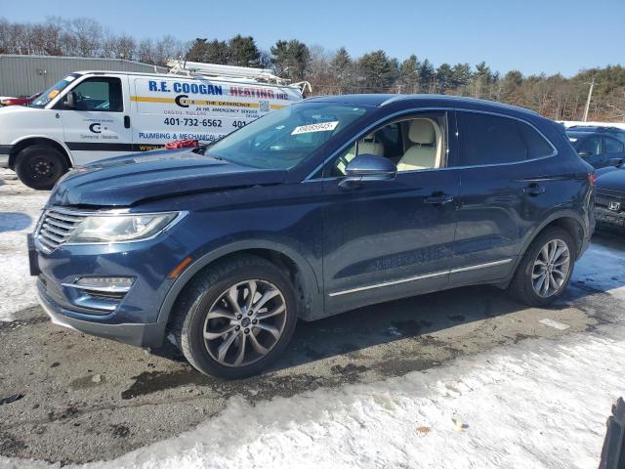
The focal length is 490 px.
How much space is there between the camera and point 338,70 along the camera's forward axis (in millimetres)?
51531

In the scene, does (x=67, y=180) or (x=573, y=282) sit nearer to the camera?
(x=67, y=180)

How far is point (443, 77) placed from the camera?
6481cm

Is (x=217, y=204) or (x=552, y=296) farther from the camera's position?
(x=552, y=296)

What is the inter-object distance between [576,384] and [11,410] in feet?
11.5

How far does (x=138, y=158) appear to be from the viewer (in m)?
3.81

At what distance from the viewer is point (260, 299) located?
123 inches

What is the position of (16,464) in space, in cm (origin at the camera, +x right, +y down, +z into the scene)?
(-141, 109, 233)

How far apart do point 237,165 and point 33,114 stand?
6.61 meters

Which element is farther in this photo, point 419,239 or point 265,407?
point 419,239

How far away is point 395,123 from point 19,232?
4.81 meters

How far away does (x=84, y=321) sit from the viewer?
2814 millimetres

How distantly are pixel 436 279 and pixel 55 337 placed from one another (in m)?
2.89

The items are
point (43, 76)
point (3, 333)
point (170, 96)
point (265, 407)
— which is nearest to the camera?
point (265, 407)

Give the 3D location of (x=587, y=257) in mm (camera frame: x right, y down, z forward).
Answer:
(3696, 309, 6617)

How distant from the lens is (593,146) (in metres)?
10.6

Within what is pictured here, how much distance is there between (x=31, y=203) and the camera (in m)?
7.54

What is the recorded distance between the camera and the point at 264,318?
10.4 feet

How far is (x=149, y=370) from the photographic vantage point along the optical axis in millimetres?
3201

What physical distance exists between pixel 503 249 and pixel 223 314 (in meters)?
2.54

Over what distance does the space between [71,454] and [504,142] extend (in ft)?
12.7

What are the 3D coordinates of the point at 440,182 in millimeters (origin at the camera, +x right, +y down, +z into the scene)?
(984, -400, 3771)

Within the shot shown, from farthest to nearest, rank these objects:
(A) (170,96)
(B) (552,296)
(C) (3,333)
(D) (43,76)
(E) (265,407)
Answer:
1. (D) (43,76)
2. (A) (170,96)
3. (B) (552,296)
4. (C) (3,333)
5. (E) (265,407)
